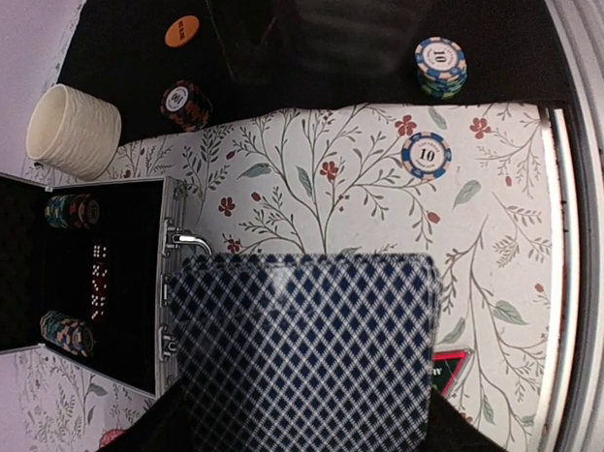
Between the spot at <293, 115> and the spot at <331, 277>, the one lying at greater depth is the spot at <293, 115>.
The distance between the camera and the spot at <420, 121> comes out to 24.9 cm.
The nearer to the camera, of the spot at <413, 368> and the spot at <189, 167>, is the spot at <413, 368>.
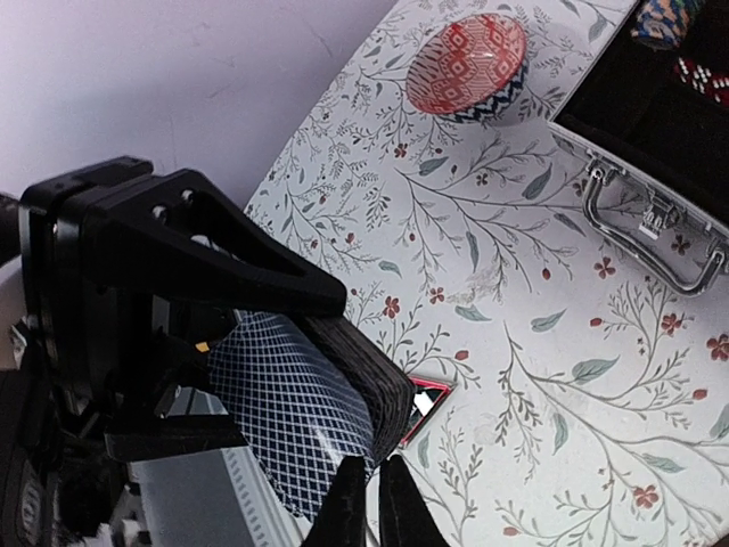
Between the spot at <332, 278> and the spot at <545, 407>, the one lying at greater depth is the spot at <545, 407>.
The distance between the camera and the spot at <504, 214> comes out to 28.5 cm.
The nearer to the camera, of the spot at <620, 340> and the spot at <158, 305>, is the spot at <158, 305>.
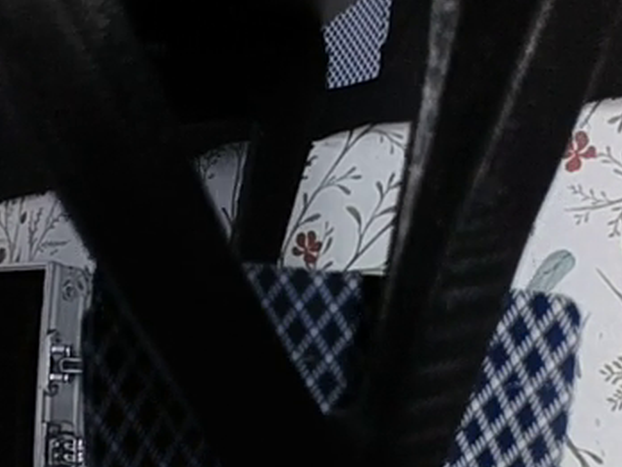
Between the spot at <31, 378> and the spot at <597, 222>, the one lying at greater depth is the spot at <31, 378>.
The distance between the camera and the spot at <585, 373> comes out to 22.6 cm.
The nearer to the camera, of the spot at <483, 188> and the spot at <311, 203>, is the spot at <483, 188>.
